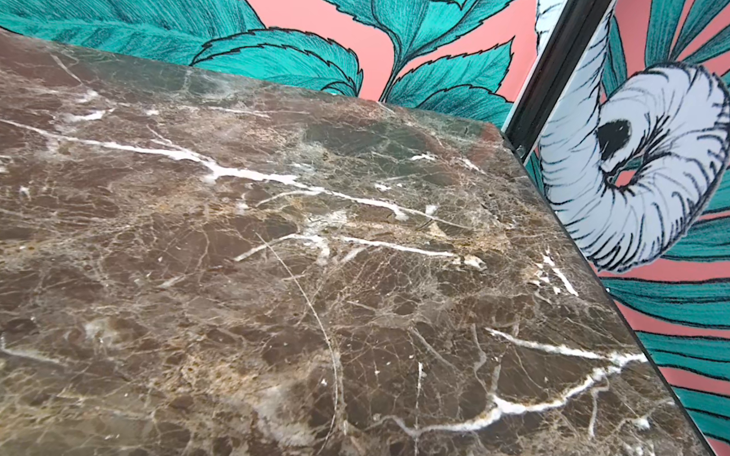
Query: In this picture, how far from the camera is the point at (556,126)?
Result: Around 0.462 m.
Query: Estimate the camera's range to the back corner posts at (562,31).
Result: Around 0.434 m.
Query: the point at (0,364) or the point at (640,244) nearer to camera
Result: The point at (0,364).
